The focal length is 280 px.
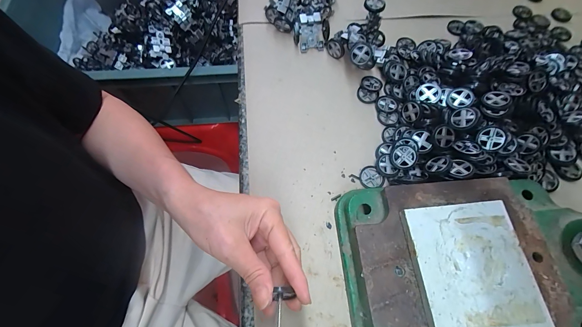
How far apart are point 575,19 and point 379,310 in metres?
0.54

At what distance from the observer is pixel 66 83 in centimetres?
27.3

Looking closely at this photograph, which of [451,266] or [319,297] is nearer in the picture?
[451,266]

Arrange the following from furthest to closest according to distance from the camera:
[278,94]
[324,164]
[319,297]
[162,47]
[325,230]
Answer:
[162,47]
[278,94]
[324,164]
[325,230]
[319,297]

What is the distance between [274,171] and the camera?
1.035ft

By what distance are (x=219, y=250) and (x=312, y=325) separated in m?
0.12

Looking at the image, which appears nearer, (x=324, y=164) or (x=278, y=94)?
(x=324, y=164)

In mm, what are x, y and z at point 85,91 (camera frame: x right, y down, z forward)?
(-222, -78, 300)

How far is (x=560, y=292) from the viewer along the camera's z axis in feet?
0.77

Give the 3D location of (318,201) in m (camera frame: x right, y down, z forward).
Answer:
(0.031, 0.041, 0.304)

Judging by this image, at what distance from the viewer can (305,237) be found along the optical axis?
28.6 cm

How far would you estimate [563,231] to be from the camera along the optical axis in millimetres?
262

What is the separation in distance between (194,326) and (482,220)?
0.42 metres

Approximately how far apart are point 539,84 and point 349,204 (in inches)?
10.74

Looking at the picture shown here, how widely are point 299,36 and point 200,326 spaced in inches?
18.10

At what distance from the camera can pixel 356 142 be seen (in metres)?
0.33

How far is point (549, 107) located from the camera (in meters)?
0.32

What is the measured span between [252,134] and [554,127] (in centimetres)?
34.8

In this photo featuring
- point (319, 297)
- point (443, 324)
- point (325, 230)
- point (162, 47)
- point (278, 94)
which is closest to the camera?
point (443, 324)

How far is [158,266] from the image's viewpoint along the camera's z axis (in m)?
0.39

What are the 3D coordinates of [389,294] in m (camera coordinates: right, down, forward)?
(0.082, 0.109, 0.230)

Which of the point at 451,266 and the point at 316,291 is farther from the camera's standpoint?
the point at 316,291

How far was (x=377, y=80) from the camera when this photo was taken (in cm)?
36.3
